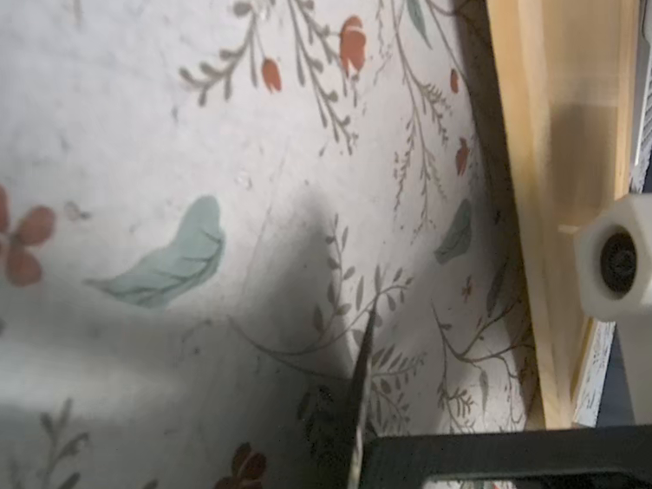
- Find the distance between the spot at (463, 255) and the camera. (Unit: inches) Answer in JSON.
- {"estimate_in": 8.6}
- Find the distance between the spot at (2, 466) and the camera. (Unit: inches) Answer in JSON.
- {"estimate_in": 3.0}
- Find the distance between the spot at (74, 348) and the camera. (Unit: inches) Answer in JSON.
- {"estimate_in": 3.3}
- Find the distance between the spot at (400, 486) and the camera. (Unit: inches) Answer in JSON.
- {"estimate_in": 5.4}
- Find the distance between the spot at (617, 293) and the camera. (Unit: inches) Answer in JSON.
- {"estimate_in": 7.4}
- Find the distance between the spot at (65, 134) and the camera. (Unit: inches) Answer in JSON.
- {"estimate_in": 3.2}
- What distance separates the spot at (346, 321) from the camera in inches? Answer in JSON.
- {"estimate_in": 5.9}
